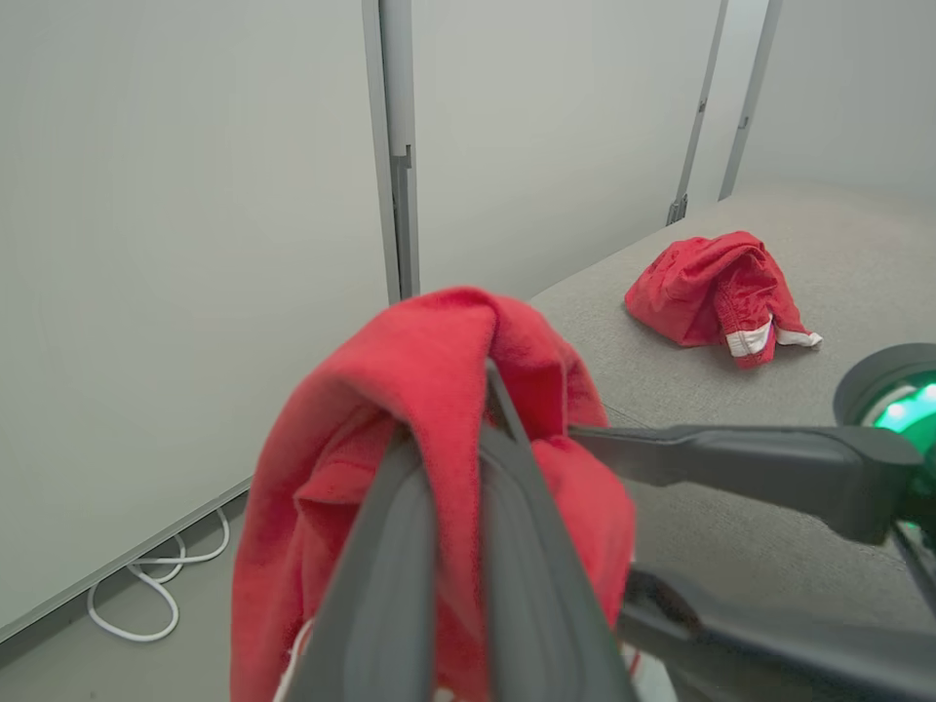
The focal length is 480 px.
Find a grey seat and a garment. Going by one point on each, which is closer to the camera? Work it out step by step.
Grey seat: pixel (904, 276), depth: about 61.6 cm
Garment: pixel (709, 295), depth: about 46.2 cm
Comparison: 46.2 < 61.6
Closer: garment
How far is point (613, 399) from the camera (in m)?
0.458
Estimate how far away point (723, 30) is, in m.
1.225
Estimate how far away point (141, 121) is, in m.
0.459
